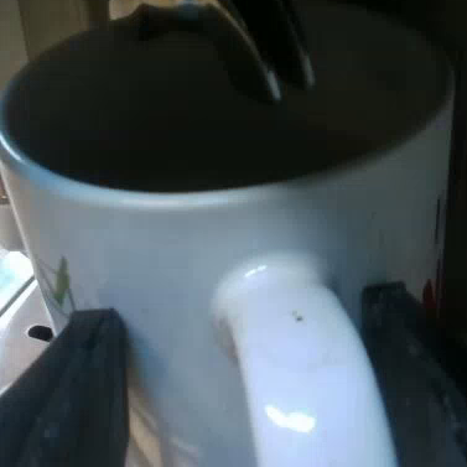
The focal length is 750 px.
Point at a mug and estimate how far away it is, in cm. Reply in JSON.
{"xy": [178, 244], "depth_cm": 11.0}
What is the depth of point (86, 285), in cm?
12.3
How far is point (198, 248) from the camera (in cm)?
11.1
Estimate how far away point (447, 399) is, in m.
0.092
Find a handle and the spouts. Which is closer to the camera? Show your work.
Handle: at (309, 393), depth ≈ 9.0 cm
Spouts: at (259, 34), depth ≈ 12.0 cm
Compare the depths: 9.0 < 12.0
Closer: handle
